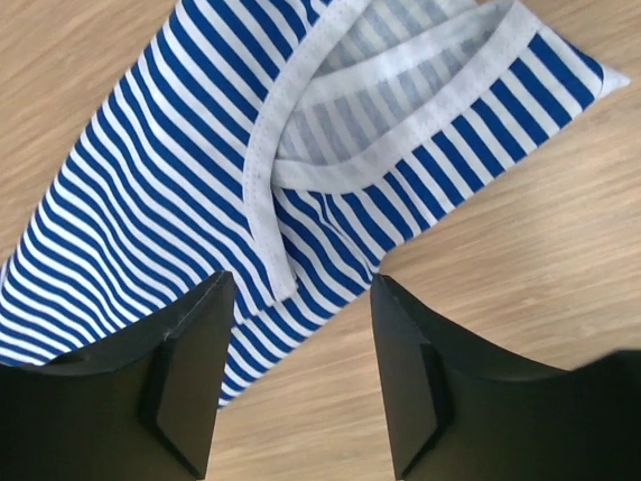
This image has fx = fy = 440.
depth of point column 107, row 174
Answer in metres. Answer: 0.211 metres
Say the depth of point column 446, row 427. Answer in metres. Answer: 0.072 metres
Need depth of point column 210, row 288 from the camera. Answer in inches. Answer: 4.9 inches
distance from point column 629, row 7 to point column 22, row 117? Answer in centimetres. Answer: 28.7 centimetres
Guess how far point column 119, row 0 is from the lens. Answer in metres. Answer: 0.204 metres
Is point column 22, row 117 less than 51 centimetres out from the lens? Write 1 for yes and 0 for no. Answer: 1
